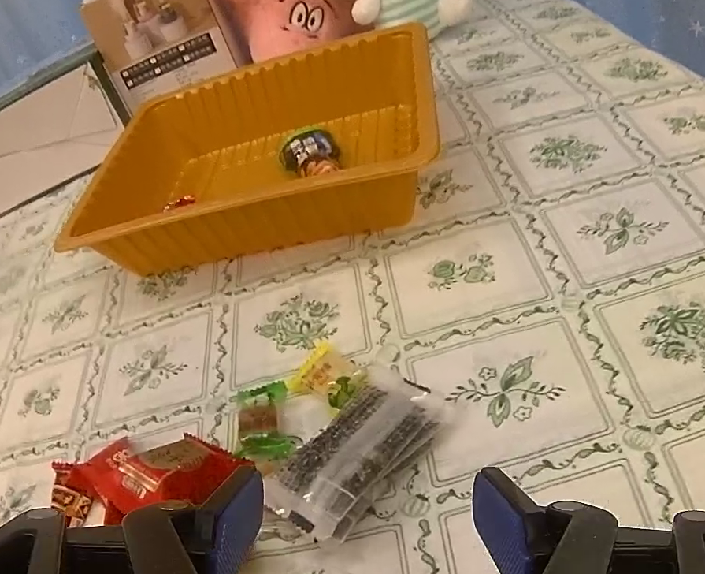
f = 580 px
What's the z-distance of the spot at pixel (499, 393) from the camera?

roughly 10.4 inches

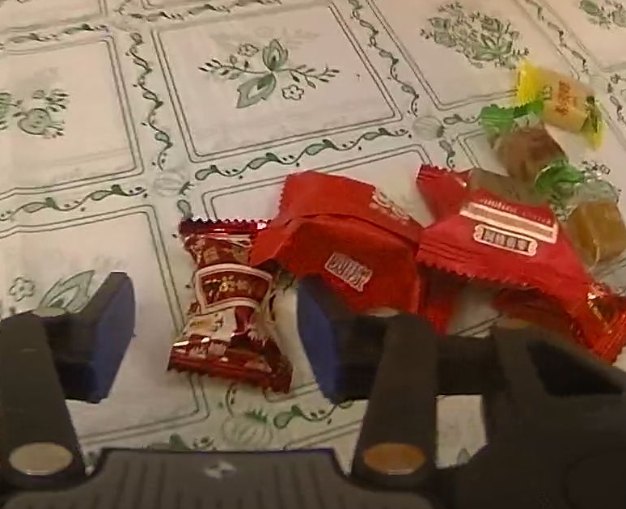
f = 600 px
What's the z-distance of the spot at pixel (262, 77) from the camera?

roughly 8.9 inches

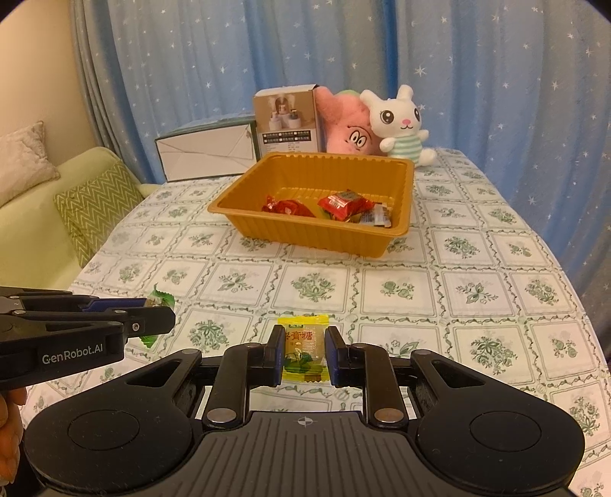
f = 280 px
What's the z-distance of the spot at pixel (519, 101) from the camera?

roughly 20.2 inches

